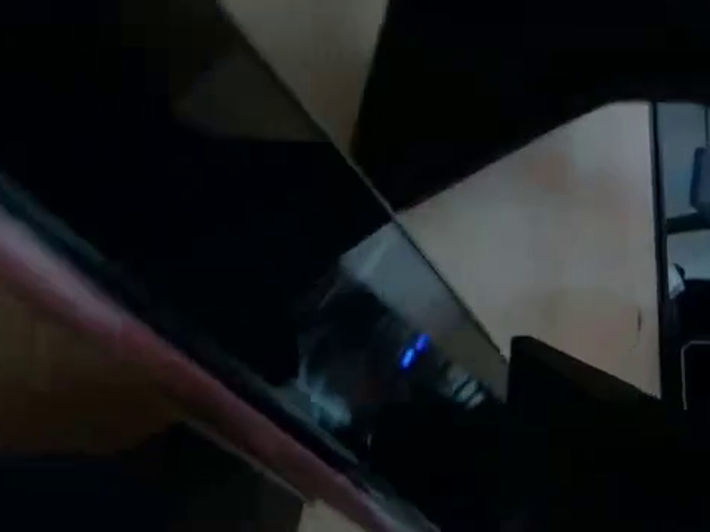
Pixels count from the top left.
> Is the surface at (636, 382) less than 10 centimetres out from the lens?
no
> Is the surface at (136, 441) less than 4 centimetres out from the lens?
no
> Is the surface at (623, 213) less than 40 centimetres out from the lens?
yes
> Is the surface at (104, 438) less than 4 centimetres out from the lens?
no
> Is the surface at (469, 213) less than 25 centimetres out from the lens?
yes
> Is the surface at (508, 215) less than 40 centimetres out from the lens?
yes
